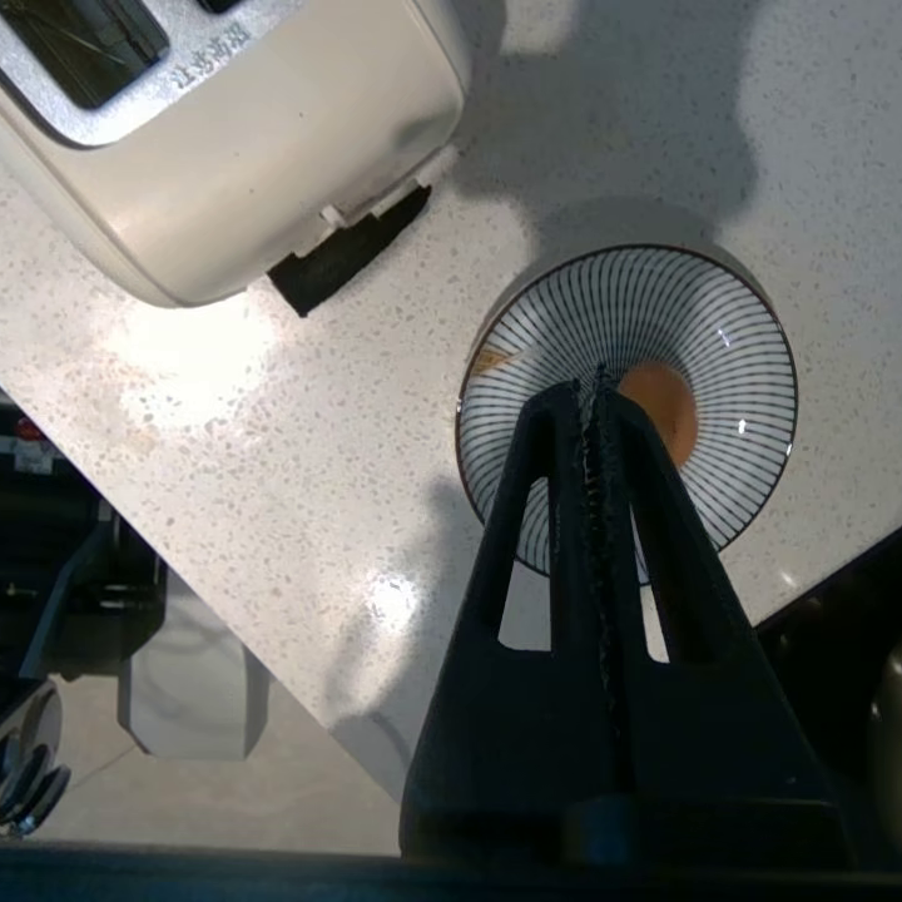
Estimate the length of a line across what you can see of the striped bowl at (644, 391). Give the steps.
Physical span ~ 17.6 cm
Opposite edges: (465, 370), (797, 410)
Span in the image = sqrt((797 - 465)**2 + (410 - 370)**2) = 334 px
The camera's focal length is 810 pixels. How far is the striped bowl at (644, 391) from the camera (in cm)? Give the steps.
Distance = focal length * physical span / span in the image = 810 * 17.6 / 334 = 42.7 cm
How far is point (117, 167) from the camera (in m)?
0.202
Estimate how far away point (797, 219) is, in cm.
41.3
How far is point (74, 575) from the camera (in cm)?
98.7
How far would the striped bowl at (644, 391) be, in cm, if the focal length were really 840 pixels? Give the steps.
Distance = focal length * physical span / span in the image = 840 * 17.6 / 334 = 44.3 cm
